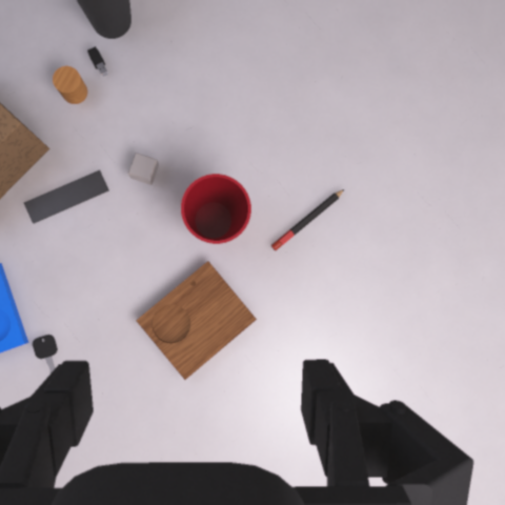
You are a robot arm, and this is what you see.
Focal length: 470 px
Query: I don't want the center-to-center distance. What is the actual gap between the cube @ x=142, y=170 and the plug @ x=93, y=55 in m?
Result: 0.099
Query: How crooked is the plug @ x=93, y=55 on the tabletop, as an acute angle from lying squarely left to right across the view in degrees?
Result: 62
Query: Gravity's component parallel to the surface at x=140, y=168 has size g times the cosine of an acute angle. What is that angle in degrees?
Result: 90
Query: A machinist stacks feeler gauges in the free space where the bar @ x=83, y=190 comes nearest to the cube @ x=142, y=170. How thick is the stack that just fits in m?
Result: 0.027
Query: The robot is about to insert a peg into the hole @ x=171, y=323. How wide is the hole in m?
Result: 0.041
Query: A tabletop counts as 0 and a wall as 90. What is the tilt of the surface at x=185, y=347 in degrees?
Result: 0
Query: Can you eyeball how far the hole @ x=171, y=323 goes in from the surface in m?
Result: 0.007
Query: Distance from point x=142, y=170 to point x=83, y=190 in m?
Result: 0.072
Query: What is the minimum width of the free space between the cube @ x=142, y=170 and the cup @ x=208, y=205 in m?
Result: 0.053
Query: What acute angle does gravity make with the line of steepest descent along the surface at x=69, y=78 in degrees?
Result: 90
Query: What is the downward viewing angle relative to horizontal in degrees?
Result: 83
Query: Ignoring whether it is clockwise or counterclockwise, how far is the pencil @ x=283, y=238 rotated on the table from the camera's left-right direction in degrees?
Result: 40
